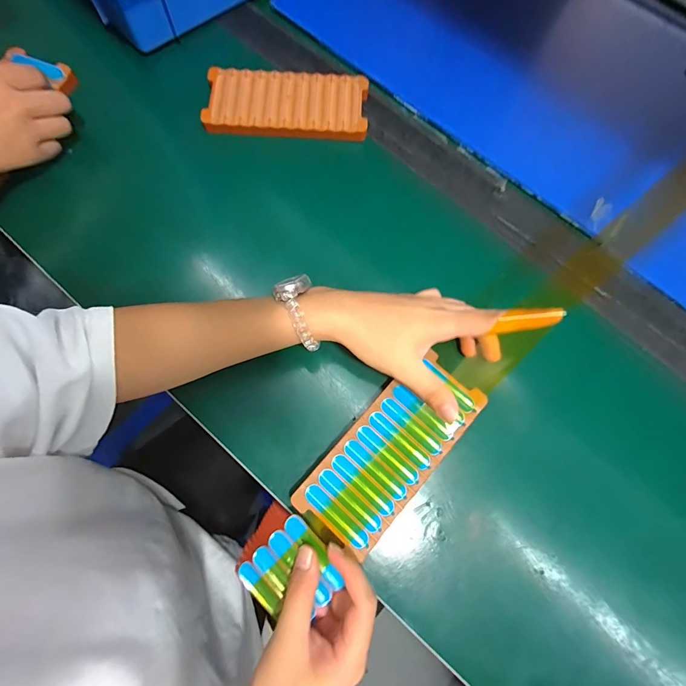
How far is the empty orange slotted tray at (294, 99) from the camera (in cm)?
39.3
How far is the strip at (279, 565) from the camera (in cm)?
27.1
